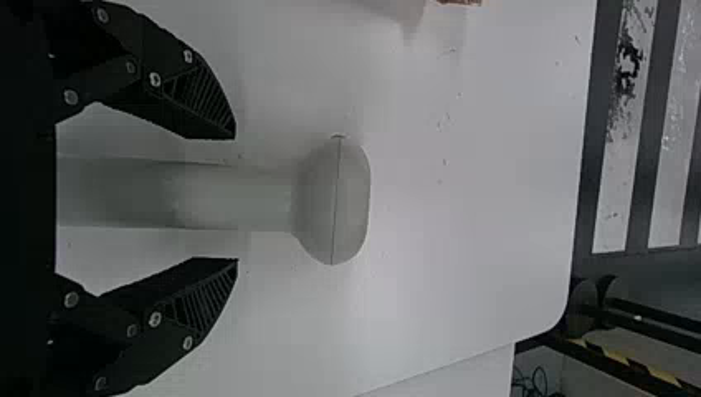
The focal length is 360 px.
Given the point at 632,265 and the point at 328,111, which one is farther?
the point at 632,265

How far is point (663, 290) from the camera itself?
2.600 metres

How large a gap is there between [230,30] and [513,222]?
11.71 inches

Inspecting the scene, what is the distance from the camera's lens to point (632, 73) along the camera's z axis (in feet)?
6.658

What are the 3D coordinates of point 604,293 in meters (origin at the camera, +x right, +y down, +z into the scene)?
(1.448, 0.565, 2.077)

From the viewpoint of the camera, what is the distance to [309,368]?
0.834 feet

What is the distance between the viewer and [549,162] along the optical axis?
1.233ft

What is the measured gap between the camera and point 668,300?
266.0 centimetres

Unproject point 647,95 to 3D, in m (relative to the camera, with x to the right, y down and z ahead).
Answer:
(1.763, -0.618, 2.156)

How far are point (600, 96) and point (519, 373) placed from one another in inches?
58.02

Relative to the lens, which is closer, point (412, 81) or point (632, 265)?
point (412, 81)

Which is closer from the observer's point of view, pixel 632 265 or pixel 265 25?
pixel 265 25

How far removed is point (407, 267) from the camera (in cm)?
29.1

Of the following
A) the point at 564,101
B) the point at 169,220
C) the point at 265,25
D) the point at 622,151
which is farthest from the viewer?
the point at 622,151

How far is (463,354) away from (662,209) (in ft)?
9.472

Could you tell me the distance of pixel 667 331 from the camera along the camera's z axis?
158.0 cm

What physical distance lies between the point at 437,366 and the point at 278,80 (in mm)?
273

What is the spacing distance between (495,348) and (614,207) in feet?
7.160

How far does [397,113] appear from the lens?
269mm

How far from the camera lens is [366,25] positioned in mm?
248

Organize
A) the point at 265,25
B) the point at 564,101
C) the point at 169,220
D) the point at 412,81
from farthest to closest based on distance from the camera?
the point at 564,101
the point at 412,81
the point at 265,25
the point at 169,220

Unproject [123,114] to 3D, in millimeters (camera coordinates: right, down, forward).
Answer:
(-120, -42, 183)

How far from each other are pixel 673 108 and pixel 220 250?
10.277 ft
